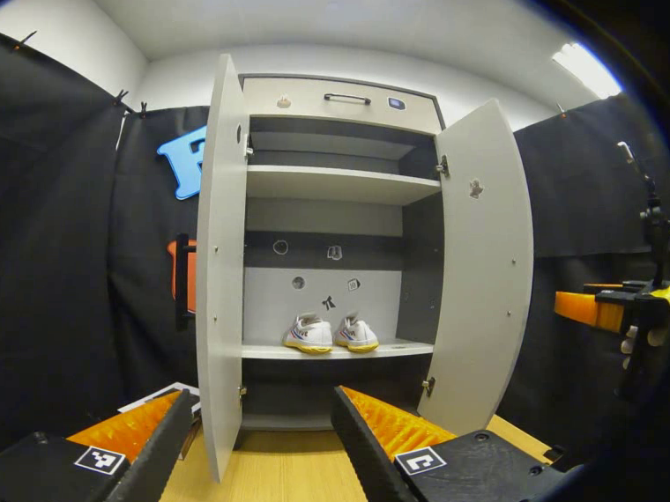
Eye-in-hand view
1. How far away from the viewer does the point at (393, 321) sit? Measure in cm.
Approximately 89 centimetres.
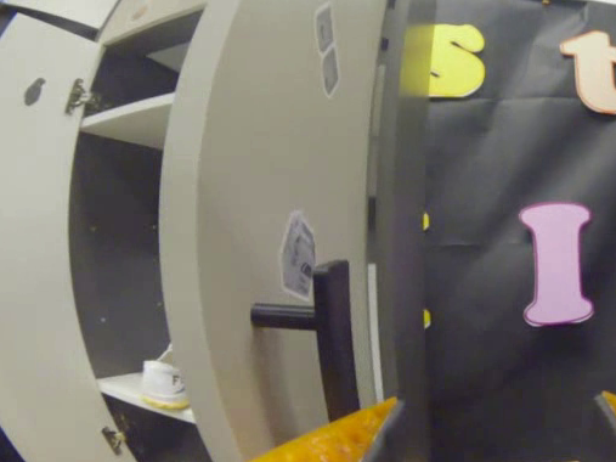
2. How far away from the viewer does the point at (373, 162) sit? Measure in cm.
Approximately 34 centimetres.
